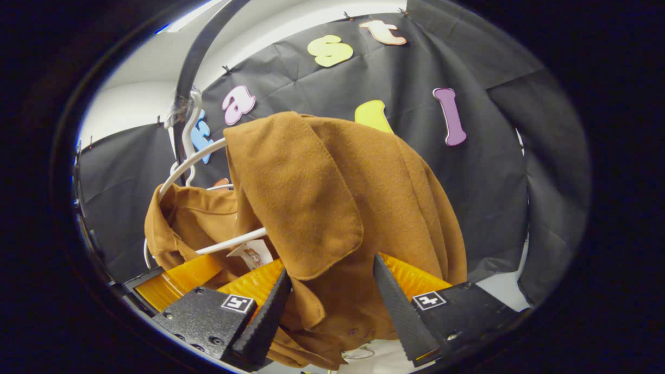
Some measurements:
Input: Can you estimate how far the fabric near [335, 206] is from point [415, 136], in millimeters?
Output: 709
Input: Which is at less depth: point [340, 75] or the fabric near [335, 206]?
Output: fabric near [335, 206]
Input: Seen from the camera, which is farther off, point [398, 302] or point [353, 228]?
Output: point [353, 228]
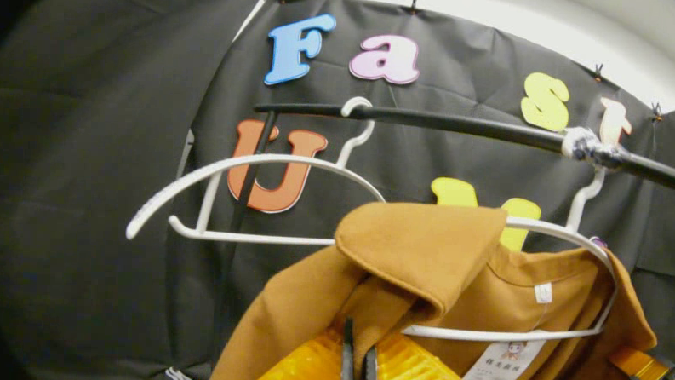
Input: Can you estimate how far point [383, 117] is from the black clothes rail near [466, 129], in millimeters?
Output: 85
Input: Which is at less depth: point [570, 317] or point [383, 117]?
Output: point [570, 317]
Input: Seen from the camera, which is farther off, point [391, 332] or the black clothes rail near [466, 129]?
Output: black clothes rail near [466, 129]
